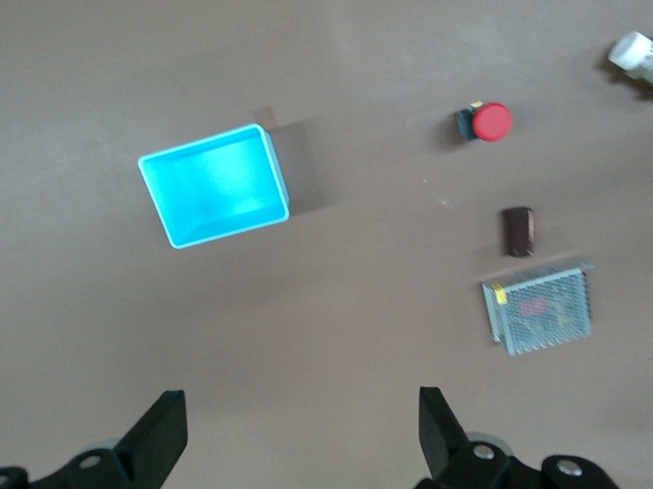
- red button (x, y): (490,121)
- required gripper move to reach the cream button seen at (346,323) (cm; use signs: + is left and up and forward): not in frame
